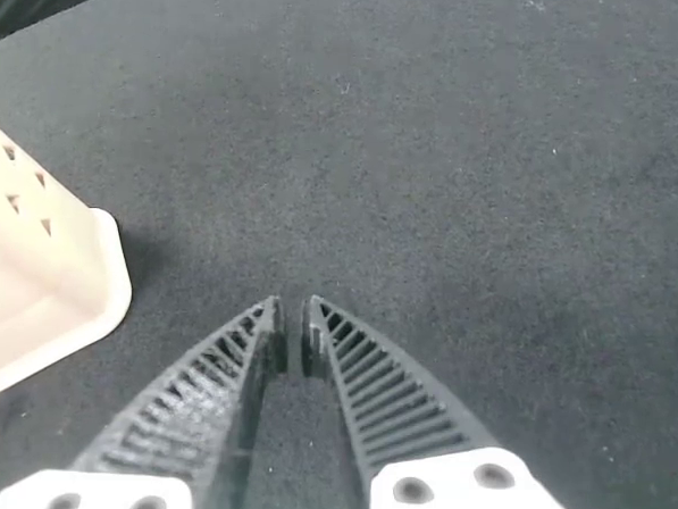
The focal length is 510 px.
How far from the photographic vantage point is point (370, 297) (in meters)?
0.188

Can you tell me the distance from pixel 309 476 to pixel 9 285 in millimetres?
117

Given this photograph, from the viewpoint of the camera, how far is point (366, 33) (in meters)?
0.252

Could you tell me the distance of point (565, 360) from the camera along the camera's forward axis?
0.533ft

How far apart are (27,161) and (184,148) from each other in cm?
7.3

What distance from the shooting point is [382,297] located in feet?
0.613

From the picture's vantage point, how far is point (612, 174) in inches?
7.35

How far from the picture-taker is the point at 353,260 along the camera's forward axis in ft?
0.645

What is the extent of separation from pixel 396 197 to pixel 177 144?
115mm

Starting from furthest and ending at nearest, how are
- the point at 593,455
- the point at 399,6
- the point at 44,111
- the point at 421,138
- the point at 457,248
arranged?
1. the point at 44,111
2. the point at 399,6
3. the point at 421,138
4. the point at 457,248
5. the point at 593,455

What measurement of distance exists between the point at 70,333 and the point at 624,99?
23.3 centimetres

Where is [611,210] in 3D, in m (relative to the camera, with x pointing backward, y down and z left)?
(-0.181, -0.015, -0.094)

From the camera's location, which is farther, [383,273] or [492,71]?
[492,71]

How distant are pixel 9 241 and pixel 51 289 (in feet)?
0.092

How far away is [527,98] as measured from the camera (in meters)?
0.211

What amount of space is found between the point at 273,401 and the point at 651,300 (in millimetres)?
127

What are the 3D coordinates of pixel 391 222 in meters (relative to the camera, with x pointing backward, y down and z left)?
(-0.200, -0.013, -0.020)

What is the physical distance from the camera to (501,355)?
0.168 metres

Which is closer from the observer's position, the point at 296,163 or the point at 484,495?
the point at 484,495

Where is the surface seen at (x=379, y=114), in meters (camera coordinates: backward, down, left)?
(-0.226, -0.062, -0.018)

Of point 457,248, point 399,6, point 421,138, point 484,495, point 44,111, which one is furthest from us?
point 44,111

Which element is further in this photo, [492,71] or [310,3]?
[310,3]

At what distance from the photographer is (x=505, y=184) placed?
7.69 inches
